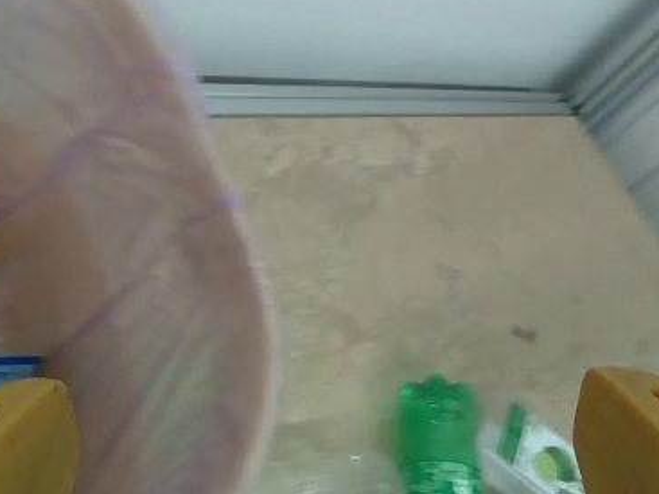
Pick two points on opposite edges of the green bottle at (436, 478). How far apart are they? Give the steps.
True span ≈ 5.3 cm
Endpoints: (405, 480), (481, 477)
Span in pixels = √((481 - 405)² + (480 - 477)²) = 76 px
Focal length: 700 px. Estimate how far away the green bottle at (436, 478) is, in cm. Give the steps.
Depth = focal length × true span / span in pixels = 700 × 5.3 / 76 = 48.8 cm
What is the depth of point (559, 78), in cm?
107.5
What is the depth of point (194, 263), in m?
0.230
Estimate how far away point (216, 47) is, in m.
0.742
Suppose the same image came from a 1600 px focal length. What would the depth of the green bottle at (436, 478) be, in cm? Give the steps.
Depth = focal length × true span / span in pixels = 1600 × 5.3 / 76 = 111.6 cm
